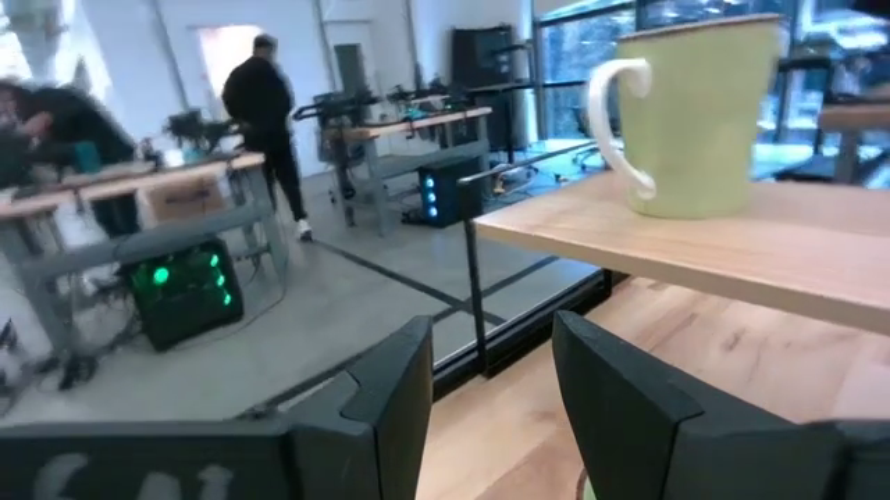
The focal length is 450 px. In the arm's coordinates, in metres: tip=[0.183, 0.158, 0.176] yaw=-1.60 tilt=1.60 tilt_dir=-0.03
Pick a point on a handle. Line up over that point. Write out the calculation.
Handle: at (634, 67)
Where the gripper would land: below the picture
Offset right in the picture ≈ 0.111 m
Offset up in the picture ≈ 0.199 m
Picture right, in the arm's axes = (cos(yaw), sin(yaw)) = (cos(-1.60), sin(-1.60)) = (-0.029, -1.000)
Picture up, in the arm's axes = (-sin(yaw), cos(yaw)) = (1.000, -0.029)
Move = offset right × picture right + offset up × picture up = 0.111 × (-0.029, -1.000) + 0.199 × (1.000, -0.029) = (0.196, -0.117) m
Target = tip + move = (0.183, 0.158) + (0.196, -0.117) = (0.379, 0.041) m
Distance to move = √(0.196² + (-0.117)²) = 0.228 m
Lined up before the move (within 0.02 m)? 0.228 ≥ 0.02, so no
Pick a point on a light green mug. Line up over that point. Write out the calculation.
Light green mug: at (693, 68)
Where the gripper would land: below the picture
Offset right in the picture ≈ 0.140 m
Offset up in the picture ≈ 0.185 m
Picture right, in the arm's axes = (cos(yaw), sin(yaw)) = (cos(-1.60), sin(-1.60)) = (-0.029, -1.000)
Picture up, in the arm's axes = (-sin(yaw), cos(yaw)) = (1.000, -0.029)
Move = offset right × picture right + offset up × picture up = 0.140 × (-0.029, -1.000) + 0.185 × (1.000, -0.029) = (0.181, -0.145) m
Target = tip + move = (0.183, 0.158) + (0.181, -0.145) = (0.364, 0.013) m
Distance to move = √(0.181² + (-0.145)²) = 0.232 m
Lined up before the move (within 0.02 m)? 0.232 ≥ 0.02, so no
